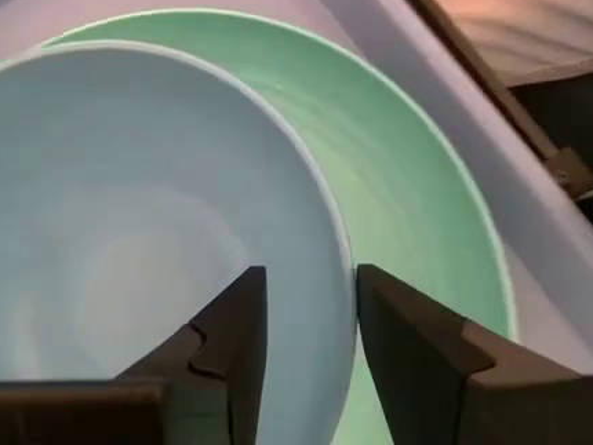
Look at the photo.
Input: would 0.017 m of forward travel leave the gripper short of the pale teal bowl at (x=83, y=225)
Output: yep
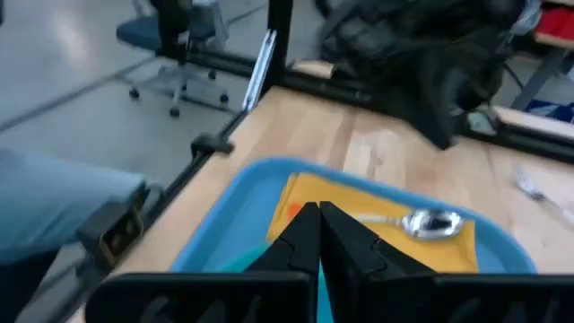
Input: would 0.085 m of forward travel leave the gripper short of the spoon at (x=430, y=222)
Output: yep
